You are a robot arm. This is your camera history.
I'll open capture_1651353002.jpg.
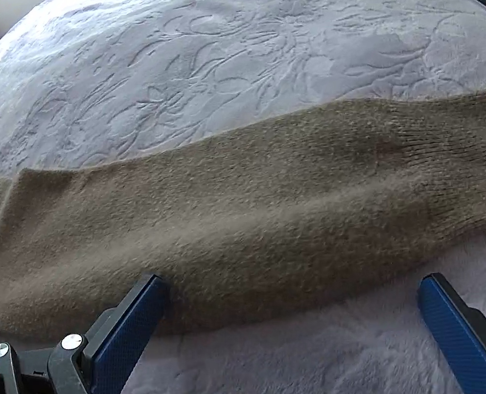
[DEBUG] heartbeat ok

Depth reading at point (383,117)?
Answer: I'd say 14.0 cm.
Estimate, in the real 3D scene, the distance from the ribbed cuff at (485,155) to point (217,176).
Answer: approx 14.6 cm
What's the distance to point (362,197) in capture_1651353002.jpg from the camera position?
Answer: 12.1 cm from the camera.
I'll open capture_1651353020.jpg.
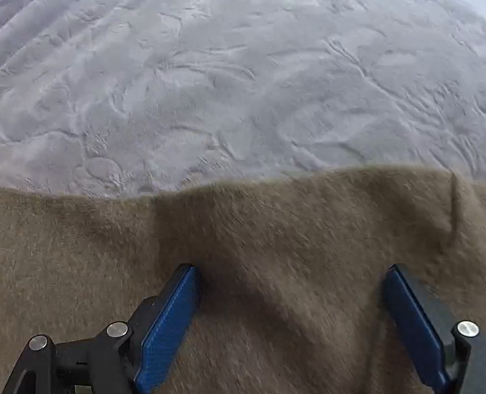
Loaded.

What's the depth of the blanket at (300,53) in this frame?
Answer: I'd say 17.1 cm.
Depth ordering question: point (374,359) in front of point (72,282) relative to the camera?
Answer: yep
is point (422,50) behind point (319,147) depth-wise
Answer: yep
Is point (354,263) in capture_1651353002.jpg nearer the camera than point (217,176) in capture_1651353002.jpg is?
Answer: yep
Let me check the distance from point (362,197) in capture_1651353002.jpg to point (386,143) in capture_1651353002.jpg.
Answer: Roughly 3.6 cm in a straight line.
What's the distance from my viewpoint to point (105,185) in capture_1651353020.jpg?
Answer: Maybe 13.3 cm.
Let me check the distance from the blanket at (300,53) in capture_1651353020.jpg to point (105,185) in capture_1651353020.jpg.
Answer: Best guess: 13.6 cm.
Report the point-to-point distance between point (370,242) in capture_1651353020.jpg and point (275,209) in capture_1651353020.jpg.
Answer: I get 4.0 cm.
